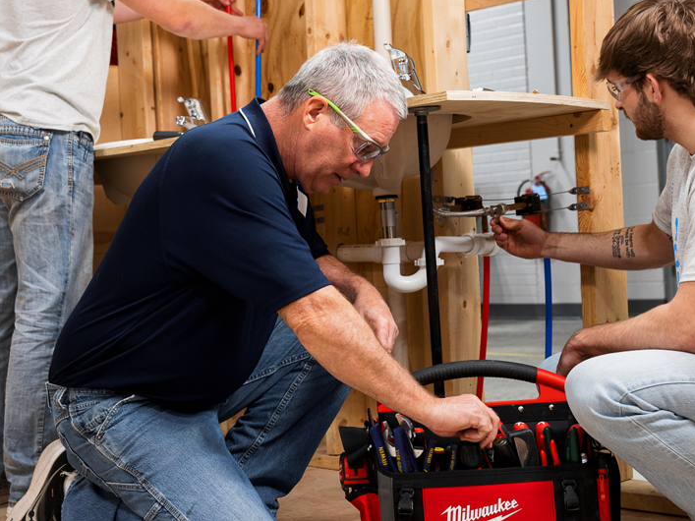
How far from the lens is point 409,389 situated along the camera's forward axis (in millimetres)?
1380

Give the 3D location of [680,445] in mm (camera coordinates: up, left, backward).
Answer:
(-313, -557, -1553)

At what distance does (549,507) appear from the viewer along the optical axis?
1.51m

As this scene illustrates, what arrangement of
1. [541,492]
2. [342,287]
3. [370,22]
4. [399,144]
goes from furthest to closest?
[370,22] → [399,144] → [342,287] → [541,492]

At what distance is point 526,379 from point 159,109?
1.69 meters

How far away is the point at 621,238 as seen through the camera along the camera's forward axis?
6.95ft

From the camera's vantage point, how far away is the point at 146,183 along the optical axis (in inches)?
58.2

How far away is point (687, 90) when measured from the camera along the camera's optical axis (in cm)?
165

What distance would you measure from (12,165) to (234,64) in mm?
924

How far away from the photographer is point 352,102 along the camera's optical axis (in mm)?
1481

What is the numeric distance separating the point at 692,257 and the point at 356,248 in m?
1.10

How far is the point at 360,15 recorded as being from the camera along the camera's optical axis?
8.68 ft

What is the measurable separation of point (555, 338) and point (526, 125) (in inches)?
167

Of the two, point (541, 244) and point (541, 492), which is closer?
point (541, 492)

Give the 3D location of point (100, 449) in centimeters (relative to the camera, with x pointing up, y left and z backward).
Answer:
(-33, 43, -150)

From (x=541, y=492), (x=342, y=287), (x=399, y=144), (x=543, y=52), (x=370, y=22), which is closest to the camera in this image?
(x=541, y=492)

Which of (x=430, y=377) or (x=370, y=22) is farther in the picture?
(x=370, y=22)

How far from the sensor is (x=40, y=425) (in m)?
2.06

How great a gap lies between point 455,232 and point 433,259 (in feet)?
1.48

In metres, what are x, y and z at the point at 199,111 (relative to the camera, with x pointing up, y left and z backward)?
(0.44, 0.44, -2.56)

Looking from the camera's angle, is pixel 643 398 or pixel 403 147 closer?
pixel 643 398

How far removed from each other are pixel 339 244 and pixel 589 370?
1204 mm

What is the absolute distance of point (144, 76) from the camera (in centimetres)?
280
